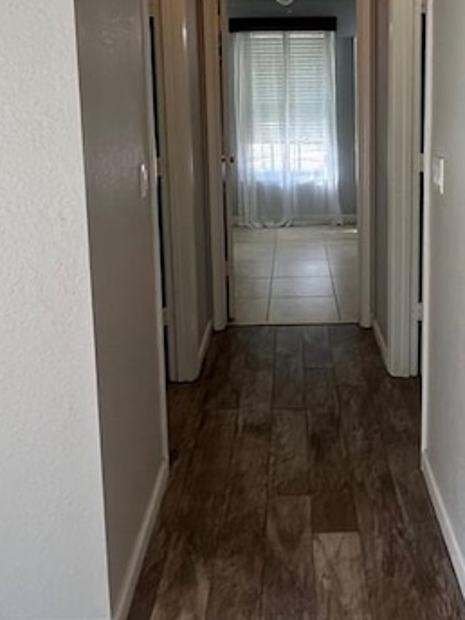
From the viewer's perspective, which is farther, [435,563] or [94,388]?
[435,563]

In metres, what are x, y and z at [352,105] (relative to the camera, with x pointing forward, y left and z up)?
(6.53, -1.31, 2.24)

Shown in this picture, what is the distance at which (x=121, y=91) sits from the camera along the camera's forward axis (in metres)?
1.82

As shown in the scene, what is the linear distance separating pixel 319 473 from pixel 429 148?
1295mm

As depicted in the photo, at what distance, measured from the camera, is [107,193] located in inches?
68.6

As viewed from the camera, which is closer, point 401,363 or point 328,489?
point 328,489

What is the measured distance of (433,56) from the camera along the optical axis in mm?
1992

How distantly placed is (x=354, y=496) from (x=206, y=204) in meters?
1.83

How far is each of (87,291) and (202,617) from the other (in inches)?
39.1

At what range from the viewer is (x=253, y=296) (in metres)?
4.62

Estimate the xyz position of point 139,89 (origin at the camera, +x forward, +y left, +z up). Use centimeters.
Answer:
(203, 30, 74)

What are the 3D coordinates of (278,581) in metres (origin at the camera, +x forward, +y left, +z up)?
(2.12, -0.15, -0.76)

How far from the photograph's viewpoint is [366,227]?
12.1 feet

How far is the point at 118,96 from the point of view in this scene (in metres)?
1.79

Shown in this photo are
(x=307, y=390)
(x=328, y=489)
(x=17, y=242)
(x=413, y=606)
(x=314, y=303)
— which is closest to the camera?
(x=17, y=242)

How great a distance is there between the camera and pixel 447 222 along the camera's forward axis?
1.97 m

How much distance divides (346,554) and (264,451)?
65 cm

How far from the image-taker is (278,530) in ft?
7.61

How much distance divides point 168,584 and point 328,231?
473 centimetres

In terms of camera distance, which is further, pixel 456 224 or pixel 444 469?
pixel 444 469

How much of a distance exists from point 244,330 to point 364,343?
76cm

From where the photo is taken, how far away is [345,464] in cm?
264

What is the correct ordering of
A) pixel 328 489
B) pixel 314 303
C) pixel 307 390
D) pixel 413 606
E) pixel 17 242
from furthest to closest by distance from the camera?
pixel 314 303
pixel 307 390
pixel 328 489
pixel 413 606
pixel 17 242
